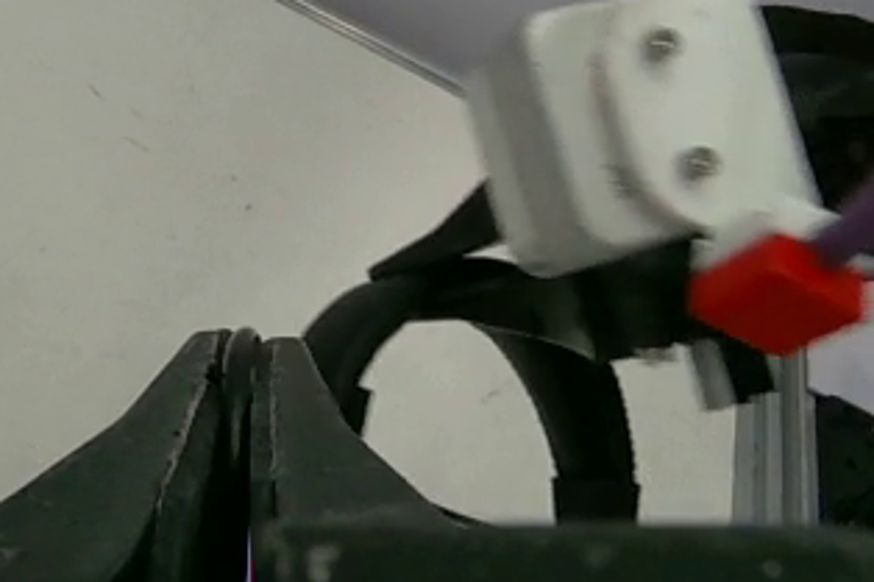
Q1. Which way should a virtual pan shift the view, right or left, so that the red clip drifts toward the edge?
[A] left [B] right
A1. A

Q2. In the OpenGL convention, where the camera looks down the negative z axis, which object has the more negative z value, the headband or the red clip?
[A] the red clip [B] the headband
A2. B

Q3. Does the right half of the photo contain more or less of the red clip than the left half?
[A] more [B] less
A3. A

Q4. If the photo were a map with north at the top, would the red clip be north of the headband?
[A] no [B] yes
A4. B

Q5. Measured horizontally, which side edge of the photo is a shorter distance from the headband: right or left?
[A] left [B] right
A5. B

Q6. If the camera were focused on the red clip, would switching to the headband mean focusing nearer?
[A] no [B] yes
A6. A

